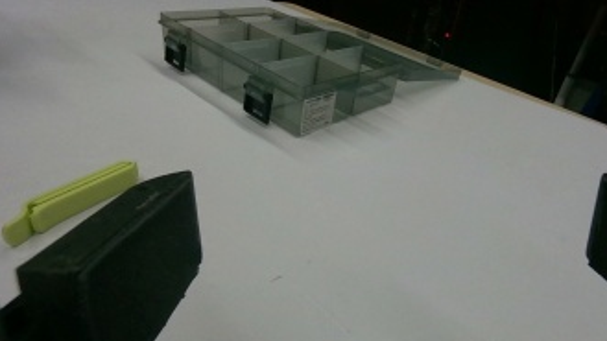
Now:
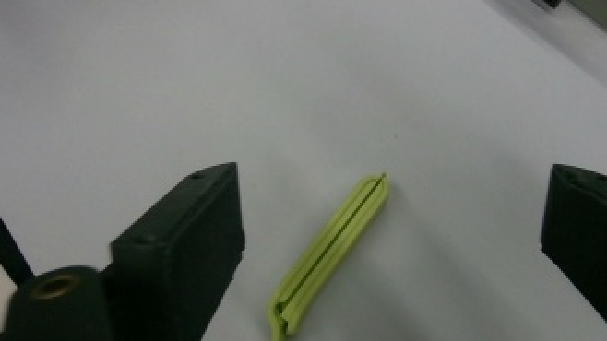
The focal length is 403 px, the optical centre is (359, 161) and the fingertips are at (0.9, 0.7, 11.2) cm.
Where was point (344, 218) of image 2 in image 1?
[99, 172]
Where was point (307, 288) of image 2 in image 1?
[57, 197]
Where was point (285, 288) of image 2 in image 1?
[41, 197]
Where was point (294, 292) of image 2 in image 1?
[46, 200]
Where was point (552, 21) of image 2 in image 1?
[267, 131]
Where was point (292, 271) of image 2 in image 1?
[51, 190]
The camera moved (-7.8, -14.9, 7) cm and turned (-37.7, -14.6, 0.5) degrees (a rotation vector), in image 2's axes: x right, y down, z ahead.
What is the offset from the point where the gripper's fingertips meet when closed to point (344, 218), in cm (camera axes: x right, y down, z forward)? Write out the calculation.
Match in image 1: (99, 172)
Lens distortion: small
Corrected for the turn = (99, 172) rotated by (37.7, 14.6, -0.5) degrees = (190, -112)
Disparity in y = -112 − 218 = -330 px
Pixels from centre = -112 − 161 = -273 px
Depth = (focal length × move down − pixels from centre × move ahead) / disparity = (403 × (-14.9) − (-273) × 7) / (-330) = (-6004.7 − (-1911)) / (-330) = -4093.7 / (-330) = 12.4 cm
Right of the camera = (x − centre x) × depth / focal length = (344 − 359) × 12.4 / 403 = -0.5 cm
Down from the camera = (y − centre y) × depth / focal length = (218 − 161) × 12.4 / 403 = 1.8 cm
Offset = (right, down, depth) − fingertips = (-0.5, 1.8, 12.4) − (0.9, 0.7, 11.2) = (-1.4, 1.1, 1.2) cm
Between the fingers? maybe
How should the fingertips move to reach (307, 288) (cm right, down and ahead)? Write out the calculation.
Match in image 1: (57, 197)
Lens distortion: small
Corrected for the turn = (57, 197) rotated by (37.7, 14.6, -0.5) degrees = (161, -78)
Disparity in y = -78 − 288 = -366 px
Pixels from centre = -78 − 161 = -239 px
Depth = (focal length × move down − pixels from centre × move ahead) / disparity = (403 × (-14.9) − (-239) × 7) / (-366) = (-6004.7 − (-1673)) / (-366) = -4331.7 / (-366) = 11.8 cm
Right of the camera = (x − centre x) × depth / focal length = (307 − 359) × 11.8 / 403 = -1.5 cm
Down from the camera = (y − centre y) × depth / focal length = (288 − 161) × 11.8 / 403 = 3.7 cm
Offset = (right, down, depth) − fingertips = (-1.5, 3.7, 11.8) − (0.9, 0.7, 11.2) = (-2.4, 3.0, 0.6) cm
Between the fingers? no
